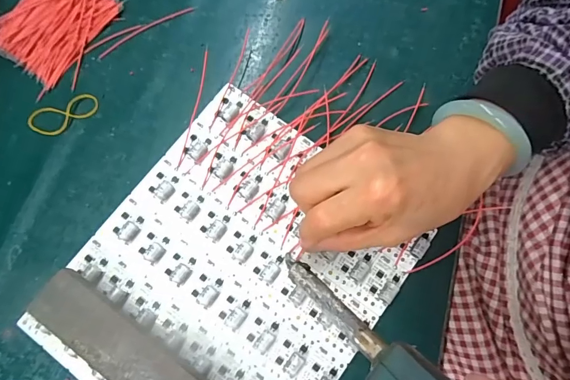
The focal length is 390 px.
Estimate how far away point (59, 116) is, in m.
0.317
